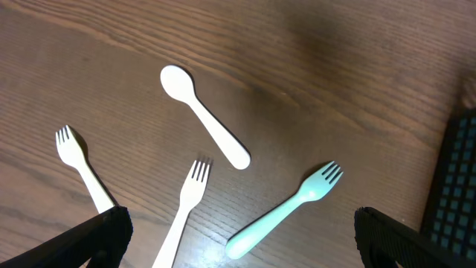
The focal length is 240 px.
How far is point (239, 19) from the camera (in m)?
0.307
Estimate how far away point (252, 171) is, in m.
0.282
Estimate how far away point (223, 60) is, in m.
0.301
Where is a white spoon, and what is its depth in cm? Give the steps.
Position in the image: (175, 79)
Edge pixels: (163, 68), (249, 163)
Span in the image = √((249 − 163)² + (163 − 68)²) = 128 px
Real span ≈ 15.9 cm
Depth = focal length × real span ÷ span in the image = 240 × 15.9 ÷ 128 = 29.8 cm
